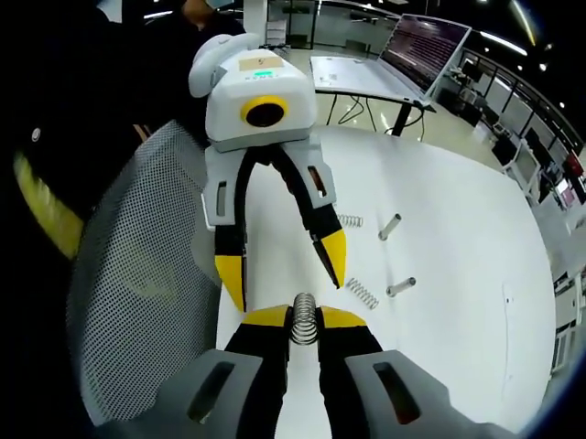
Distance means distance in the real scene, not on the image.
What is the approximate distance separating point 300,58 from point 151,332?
5050mm

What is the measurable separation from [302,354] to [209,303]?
0.15 m

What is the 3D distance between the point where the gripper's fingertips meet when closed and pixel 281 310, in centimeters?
2.8

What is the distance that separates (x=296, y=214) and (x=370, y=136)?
31.8 centimetres

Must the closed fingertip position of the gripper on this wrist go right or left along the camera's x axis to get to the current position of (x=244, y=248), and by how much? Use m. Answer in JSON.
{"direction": "left", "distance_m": 0.046}

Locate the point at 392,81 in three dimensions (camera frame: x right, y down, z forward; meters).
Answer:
(0.231, -0.357, 0.350)

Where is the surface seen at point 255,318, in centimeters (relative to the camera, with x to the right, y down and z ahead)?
(-2.3, 4.9, 9.0)

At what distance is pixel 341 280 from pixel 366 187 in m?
0.24

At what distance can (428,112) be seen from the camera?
2556mm

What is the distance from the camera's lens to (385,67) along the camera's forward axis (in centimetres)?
41.8

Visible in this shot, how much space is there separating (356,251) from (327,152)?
23.2cm

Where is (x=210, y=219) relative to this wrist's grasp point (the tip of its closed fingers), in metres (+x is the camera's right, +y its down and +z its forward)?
(-0.071, -0.065, 0.008)

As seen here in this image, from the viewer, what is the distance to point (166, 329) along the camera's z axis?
0.16 m

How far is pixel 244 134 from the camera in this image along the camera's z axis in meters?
0.12

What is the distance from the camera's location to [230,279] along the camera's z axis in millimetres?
134

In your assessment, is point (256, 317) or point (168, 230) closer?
point (256, 317)

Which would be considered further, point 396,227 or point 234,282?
point 396,227

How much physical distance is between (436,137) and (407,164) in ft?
8.39

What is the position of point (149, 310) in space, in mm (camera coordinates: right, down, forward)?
(-166, 96, 150)

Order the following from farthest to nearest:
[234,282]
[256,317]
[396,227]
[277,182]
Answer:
[277,182], [396,227], [234,282], [256,317]

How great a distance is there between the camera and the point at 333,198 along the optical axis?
151 millimetres

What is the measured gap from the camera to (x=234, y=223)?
0.449 ft

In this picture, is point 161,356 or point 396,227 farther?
point 396,227

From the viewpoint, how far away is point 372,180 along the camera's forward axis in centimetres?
36.0

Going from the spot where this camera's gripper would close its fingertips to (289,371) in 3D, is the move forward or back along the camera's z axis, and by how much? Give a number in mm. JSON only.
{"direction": "forward", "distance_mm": 64}

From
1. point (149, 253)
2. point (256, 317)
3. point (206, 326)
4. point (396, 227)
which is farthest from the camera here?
point (396, 227)

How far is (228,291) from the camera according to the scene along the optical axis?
13.4 centimetres
